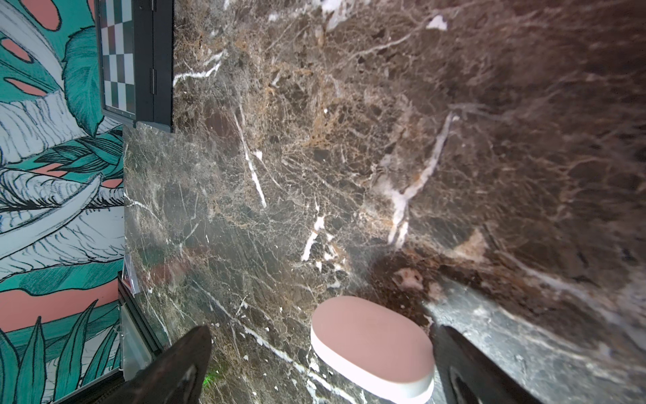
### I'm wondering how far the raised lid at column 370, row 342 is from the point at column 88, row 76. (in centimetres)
54.7 centimetres.

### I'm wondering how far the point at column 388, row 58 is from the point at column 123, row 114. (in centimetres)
30.9 centimetres.

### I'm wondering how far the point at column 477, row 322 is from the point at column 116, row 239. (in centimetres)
63.3 centimetres.

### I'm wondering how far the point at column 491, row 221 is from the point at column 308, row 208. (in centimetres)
10.8 centimetres.

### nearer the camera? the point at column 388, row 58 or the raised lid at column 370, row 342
The raised lid at column 370, row 342.

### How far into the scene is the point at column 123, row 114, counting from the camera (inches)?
10.6 inches.

